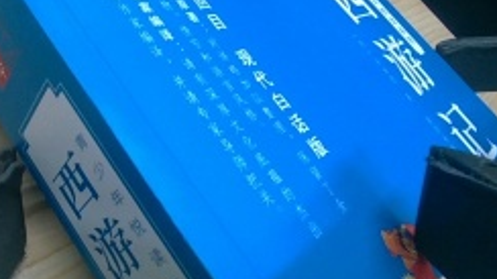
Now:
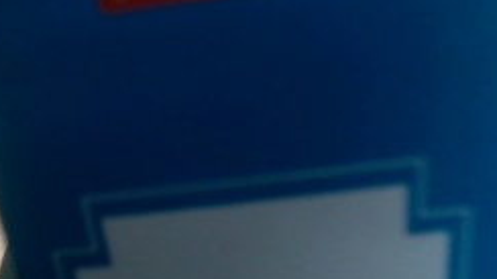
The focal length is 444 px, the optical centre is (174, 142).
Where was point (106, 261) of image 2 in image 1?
moved
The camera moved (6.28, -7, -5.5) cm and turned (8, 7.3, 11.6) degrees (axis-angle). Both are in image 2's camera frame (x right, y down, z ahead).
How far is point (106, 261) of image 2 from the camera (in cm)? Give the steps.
In image 1: it moved, so can't triangulate
Depth ≈ 5.0 cm
